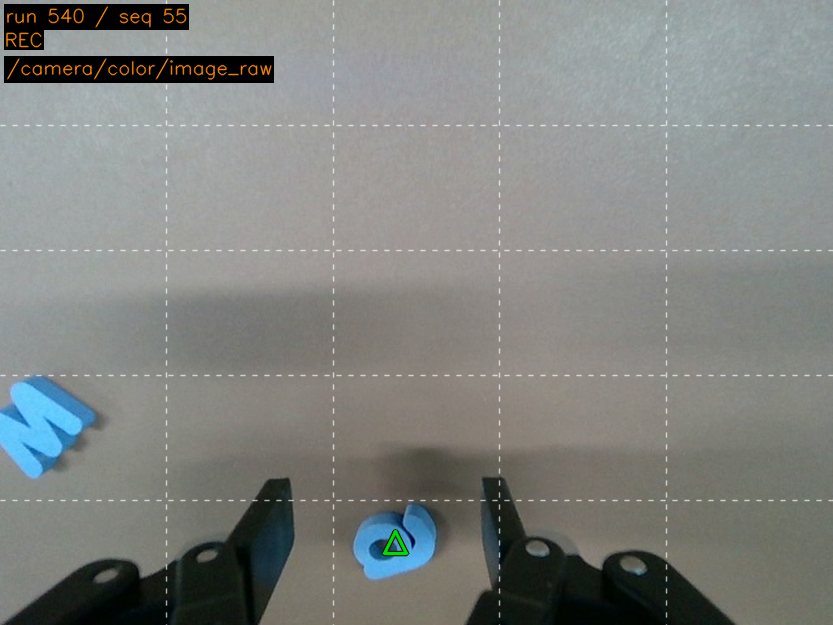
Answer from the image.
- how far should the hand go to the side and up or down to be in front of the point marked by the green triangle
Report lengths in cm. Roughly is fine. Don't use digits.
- Right: zero centimetres, down: three centimetres.
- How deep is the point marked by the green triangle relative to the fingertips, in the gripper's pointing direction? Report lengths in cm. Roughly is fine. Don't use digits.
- Three centimetres.
